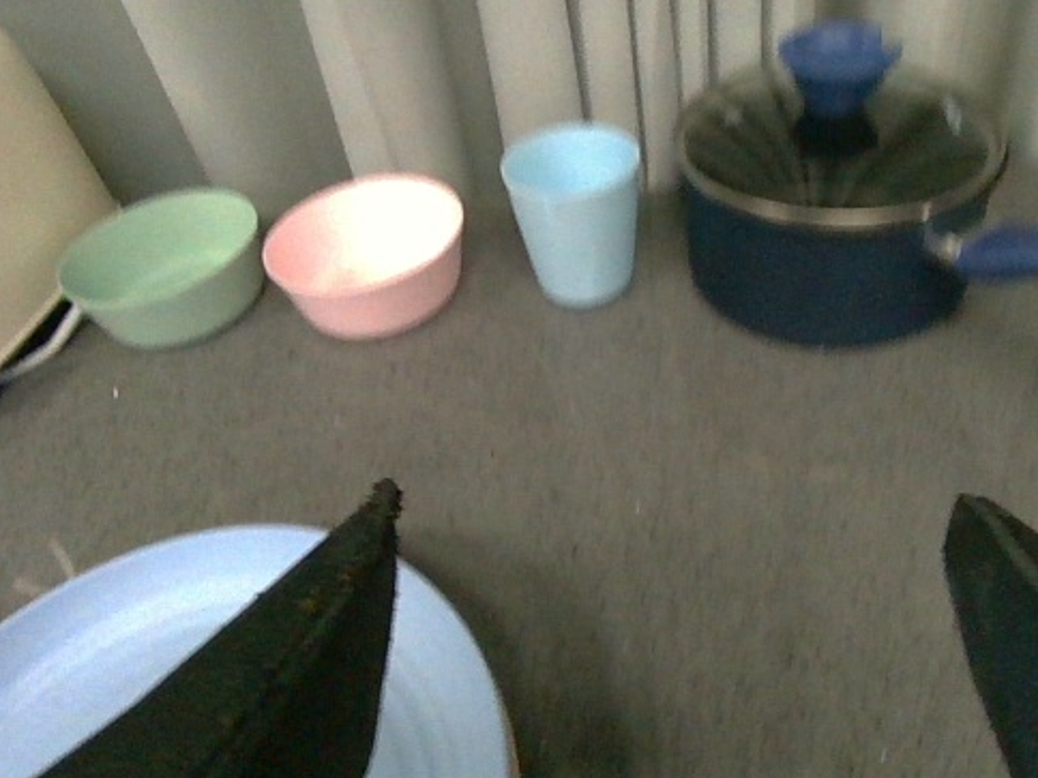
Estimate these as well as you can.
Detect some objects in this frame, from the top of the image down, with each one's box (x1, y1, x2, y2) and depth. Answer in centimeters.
blue cup: [502, 122, 641, 309], 50.2 cm
pink bowl: [262, 174, 463, 339], 53.7 cm
green bowl: [58, 189, 264, 349], 54.7 cm

